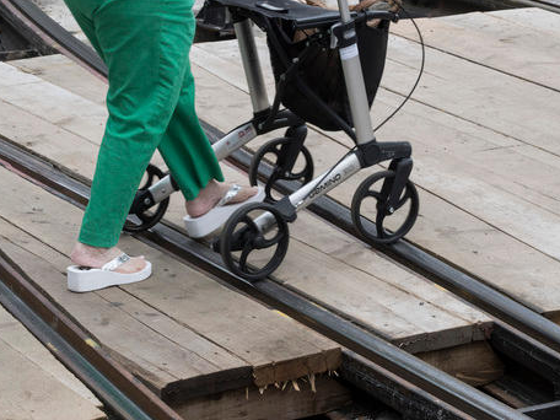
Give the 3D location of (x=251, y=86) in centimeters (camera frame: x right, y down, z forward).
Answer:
(-10, -41, 496)

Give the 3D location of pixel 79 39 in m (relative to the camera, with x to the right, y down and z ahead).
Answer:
(-1.05, -0.89, 7.93)

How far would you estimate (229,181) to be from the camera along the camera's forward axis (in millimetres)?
5568

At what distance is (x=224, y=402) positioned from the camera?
4.07m

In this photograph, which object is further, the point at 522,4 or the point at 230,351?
the point at 522,4

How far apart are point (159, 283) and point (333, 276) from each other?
21.4 inches

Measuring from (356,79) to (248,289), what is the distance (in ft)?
2.40

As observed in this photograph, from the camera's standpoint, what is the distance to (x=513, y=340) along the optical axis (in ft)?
14.0

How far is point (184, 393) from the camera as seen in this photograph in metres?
3.97

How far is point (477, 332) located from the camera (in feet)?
14.2

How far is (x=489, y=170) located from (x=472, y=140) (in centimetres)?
36

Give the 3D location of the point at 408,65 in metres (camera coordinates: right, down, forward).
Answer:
(0.59, -0.67, 6.94)

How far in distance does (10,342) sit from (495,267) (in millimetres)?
1517

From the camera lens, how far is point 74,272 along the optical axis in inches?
179

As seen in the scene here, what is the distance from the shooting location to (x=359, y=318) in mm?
4369

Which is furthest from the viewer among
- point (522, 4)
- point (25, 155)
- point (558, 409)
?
point (522, 4)

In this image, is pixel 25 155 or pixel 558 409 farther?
pixel 25 155

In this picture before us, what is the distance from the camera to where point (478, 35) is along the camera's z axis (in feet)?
24.5

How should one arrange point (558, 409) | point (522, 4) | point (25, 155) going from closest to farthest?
point (558, 409) < point (25, 155) < point (522, 4)

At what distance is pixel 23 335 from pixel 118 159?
0.59 metres

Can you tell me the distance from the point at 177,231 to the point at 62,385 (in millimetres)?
1270

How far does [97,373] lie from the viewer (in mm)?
4077

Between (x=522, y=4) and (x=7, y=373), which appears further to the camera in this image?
(x=522, y=4)
